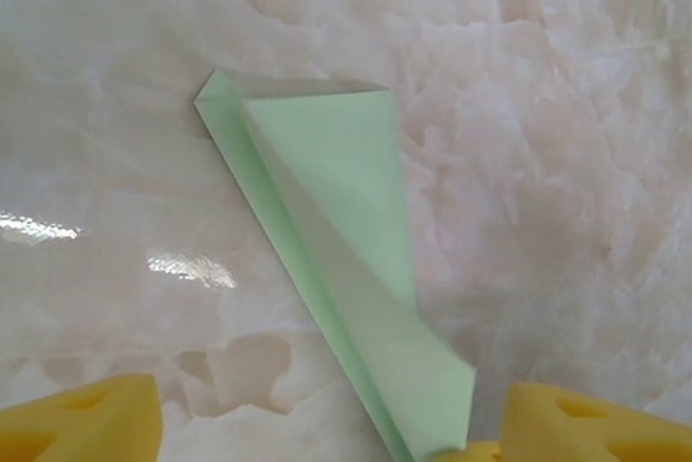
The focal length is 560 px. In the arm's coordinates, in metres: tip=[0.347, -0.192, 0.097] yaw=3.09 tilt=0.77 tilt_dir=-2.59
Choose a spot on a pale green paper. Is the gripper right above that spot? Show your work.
Pale green paper: pixel (314, 161)
Where the gripper would land: (150, 307)
Gap right in the image ≈ 0.056 m
Gap up in the image ≈ 0.043 m
Image right, in the arm's axes = (cos(yaw), sin(yaw)) = (cos(3.09), sin(3.09)) = (-0.999, 0.052)
Image up, in the arm's axes = (-sin(yaw), cos(yaw)) = (-0.052, -0.999)
Move = gap right * image right + gap up * image up = 0.056 * (-0.999, 0.052) + 0.043 * (-0.052, -0.999) = (-0.058, -0.040) m
New position = tip + move = (0.347, -0.192) + (-0.058, -0.040) = (0.289, -0.232) m
Distance to move = sqrt((-0.058)^2 + (-0.040)^2) = 0.070 m
Lined up (within 0.02 m)? 0.070 >= 0.02, so no
